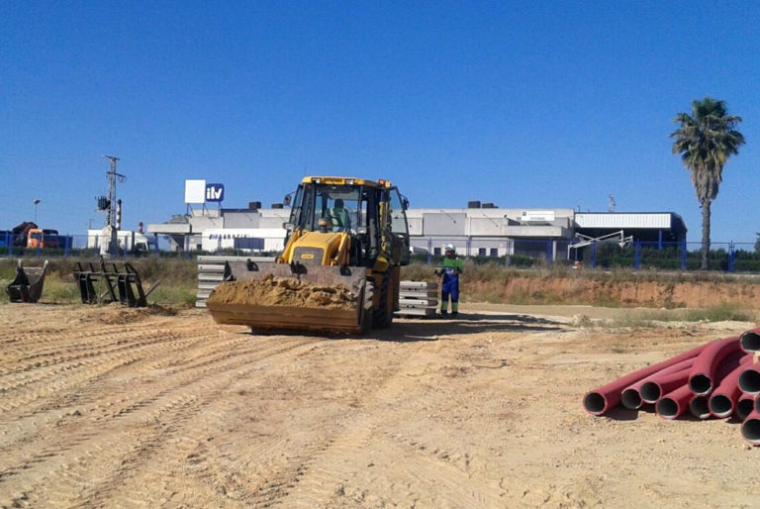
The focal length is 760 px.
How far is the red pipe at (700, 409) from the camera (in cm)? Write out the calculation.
Edges: (700, 395), (700, 419)
Real size: about 21.2 cm
Apparent size = 419 - 395 = 24 px
Depth = focal length * real size / apparent size = 760 * 21.2 / 24 = 671.3 cm
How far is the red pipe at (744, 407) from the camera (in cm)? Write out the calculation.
Edges: (747, 394), (743, 420)
Real size: about 22.5 cm
Apparent size = sqrt((747 - 743)^2 + (420 - 394)^2) = 26 px
Depth = focal length * real size / apparent size = 760 * 22.5 / 26 = 657.7 cm
